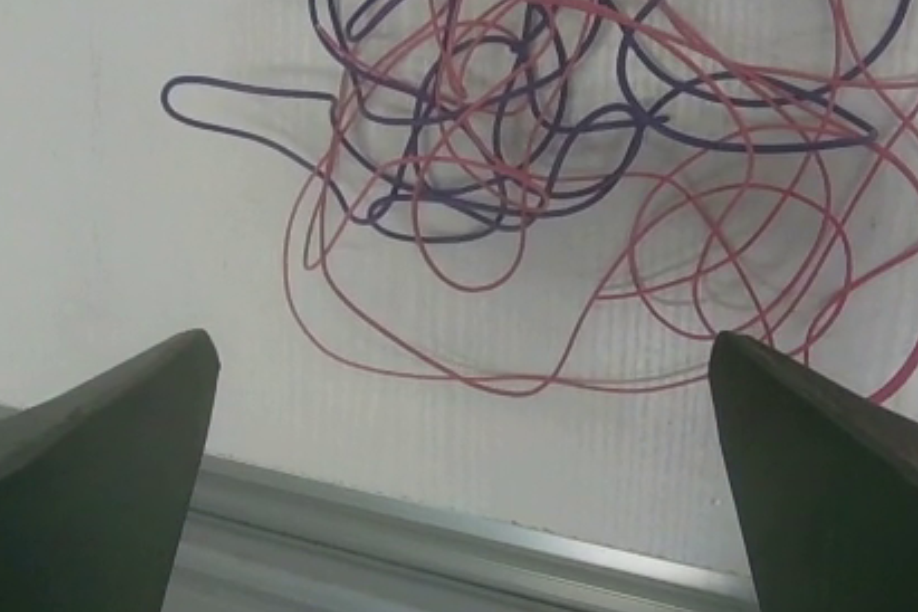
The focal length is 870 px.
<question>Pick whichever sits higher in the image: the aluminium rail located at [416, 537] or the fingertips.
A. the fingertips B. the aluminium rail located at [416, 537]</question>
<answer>A.</answer>
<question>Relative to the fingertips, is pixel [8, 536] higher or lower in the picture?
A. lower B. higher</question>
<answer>A.</answer>
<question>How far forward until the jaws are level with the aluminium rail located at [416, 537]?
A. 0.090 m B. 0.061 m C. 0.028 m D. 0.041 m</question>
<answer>C.</answer>
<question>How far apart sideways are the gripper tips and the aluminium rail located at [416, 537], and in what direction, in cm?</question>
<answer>1.7 cm to the left</answer>
